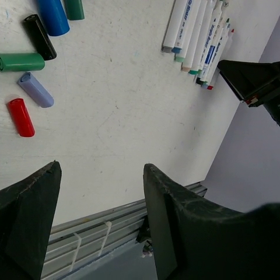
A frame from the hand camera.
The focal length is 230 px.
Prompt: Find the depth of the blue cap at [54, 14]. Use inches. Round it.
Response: 6 inches

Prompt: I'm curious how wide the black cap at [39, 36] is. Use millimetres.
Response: 12 millimetres

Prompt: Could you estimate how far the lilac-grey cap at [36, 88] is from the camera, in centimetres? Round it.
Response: 17 centimetres

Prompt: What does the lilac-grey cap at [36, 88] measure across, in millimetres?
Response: 13 millimetres

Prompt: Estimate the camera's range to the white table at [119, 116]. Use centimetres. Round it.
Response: 28 centimetres

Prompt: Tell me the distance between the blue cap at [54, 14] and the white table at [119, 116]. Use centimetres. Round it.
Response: 15 centimetres

